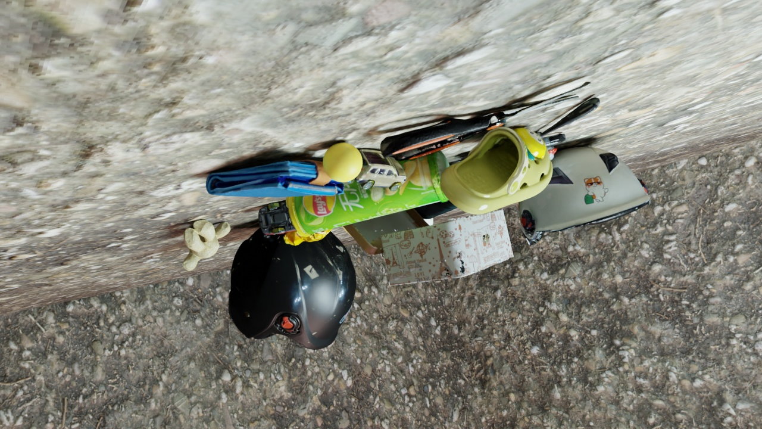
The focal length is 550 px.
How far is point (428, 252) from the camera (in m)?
0.77
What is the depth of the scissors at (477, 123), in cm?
58.4
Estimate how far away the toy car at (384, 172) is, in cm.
64.0
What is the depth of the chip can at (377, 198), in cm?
73.2
